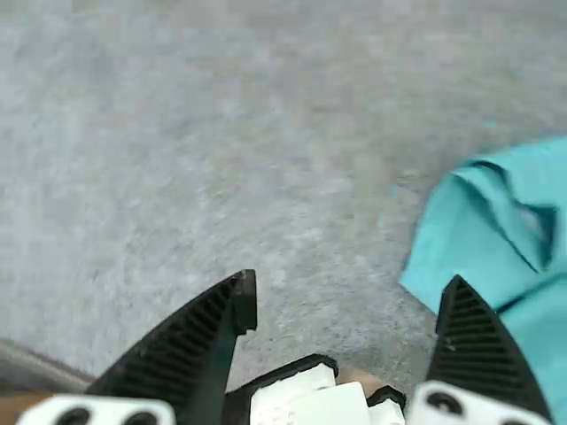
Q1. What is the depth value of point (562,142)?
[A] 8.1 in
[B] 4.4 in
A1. [A]

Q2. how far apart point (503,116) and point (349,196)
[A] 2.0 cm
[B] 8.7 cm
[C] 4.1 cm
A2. [B]

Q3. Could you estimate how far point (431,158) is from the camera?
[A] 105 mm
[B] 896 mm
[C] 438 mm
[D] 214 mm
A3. [D]

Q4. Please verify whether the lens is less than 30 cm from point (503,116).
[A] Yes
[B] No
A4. [A]

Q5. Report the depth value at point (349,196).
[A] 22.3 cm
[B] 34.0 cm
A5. [A]

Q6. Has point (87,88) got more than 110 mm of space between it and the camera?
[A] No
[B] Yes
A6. [B]

